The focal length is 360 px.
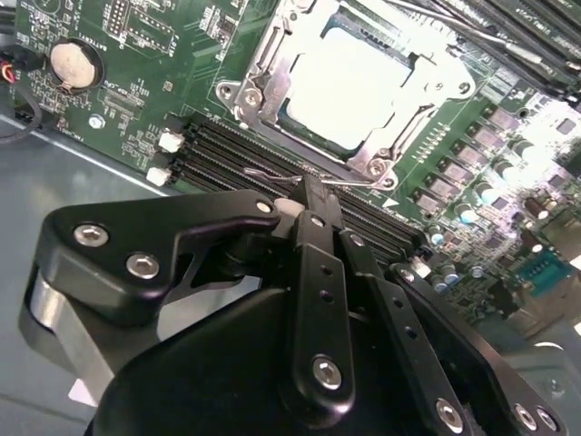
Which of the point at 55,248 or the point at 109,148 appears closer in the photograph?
the point at 55,248

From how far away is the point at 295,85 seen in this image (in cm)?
16.1

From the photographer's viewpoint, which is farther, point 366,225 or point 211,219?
point 366,225

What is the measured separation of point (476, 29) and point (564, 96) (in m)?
0.047

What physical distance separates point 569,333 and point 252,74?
20.9 centimetres

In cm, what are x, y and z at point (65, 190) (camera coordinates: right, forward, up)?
(-10.5, 16.8, 1.2)

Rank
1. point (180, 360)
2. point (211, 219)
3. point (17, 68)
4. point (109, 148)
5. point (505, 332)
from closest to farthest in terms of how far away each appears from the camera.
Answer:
point (180, 360) < point (211, 219) < point (17, 68) < point (109, 148) < point (505, 332)

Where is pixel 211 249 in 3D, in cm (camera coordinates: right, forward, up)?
(-2.2, 10.3, -0.9)

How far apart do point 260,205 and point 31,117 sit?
0.145m

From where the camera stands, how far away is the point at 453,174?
0.179 meters

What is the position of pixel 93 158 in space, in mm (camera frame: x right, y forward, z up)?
(-104, 189, 31)

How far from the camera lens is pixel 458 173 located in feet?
0.587

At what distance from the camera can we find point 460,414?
0.067m

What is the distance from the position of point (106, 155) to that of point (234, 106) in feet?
0.261

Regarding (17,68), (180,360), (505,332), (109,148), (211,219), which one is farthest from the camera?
(505,332)

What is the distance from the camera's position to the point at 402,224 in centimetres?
20.4

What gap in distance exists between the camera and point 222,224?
9.5 cm

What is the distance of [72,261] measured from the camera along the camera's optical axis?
0.211ft

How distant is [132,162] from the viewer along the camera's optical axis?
195mm

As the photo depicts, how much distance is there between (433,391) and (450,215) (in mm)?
149

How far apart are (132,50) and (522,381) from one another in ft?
0.628

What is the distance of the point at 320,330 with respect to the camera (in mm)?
72

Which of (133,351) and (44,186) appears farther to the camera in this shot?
(44,186)
